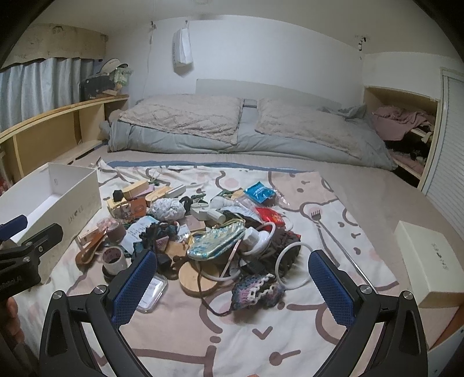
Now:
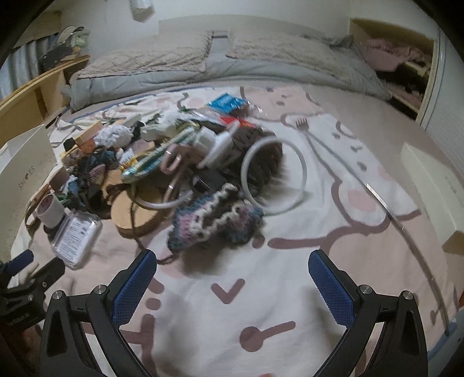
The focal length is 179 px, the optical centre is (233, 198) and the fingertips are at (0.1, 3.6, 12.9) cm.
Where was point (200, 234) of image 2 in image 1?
[253, 301]
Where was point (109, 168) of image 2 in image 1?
[170, 239]
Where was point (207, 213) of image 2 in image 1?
[257, 289]
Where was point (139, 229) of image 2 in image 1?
[204, 292]
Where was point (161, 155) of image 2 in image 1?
[225, 246]
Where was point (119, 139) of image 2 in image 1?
[176, 214]
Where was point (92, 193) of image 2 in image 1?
[164, 261]
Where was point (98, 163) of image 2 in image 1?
[163, 234]
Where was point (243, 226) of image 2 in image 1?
[274, 297]
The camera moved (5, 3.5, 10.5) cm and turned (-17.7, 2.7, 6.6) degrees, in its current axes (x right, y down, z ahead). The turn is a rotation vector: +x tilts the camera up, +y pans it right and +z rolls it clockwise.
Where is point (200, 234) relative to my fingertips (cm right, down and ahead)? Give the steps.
In image 1: (253, 301)
Lens distortion: too large to triangulate
Estimated depth ≈ 13.7 cm
Right of the camera = (x − centre x) × depth ÷ focal length = (200 − 233) × 13.7 ÷ 179 = -2.5 cm
Down from the camera = (y − centre y) × depth ÷ focal length = (234 − 198) × 13.7 ÷ 179 = 2.8 cm
From the fingertips = (right, down, depth) − fingertips = (-2.5, 2.8, 13.7) − (0.1, 3.6, 12.9) = (-2.6, -0.8, 0.8) cm
Between the fingers? maybe
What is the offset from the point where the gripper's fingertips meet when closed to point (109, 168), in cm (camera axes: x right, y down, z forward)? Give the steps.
In image 1: (170, 239)
Lens distortion: too large to triangulate
Estimated depth ≈ 20.0 cm
Right of the camera ≈ -16.9 cm
Down from the camera ≈ -4.1 cm
From the fingertips = (right, down, depth) − fingertips = (-16.9, -4.1, 20.0) − (0.1, 3.6, 12.9) = (-17.0, -7.7, 7.1) cm
Between the fingers? no
